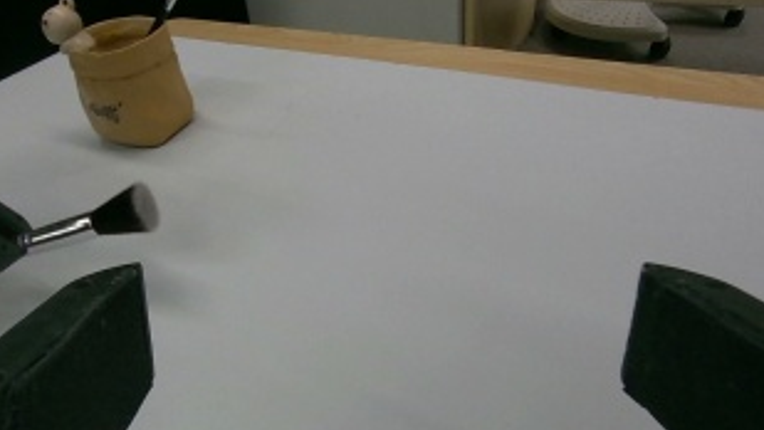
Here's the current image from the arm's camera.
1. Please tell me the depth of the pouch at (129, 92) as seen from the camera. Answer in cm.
38.4
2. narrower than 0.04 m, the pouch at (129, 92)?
no
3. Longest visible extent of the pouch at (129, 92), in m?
0.104
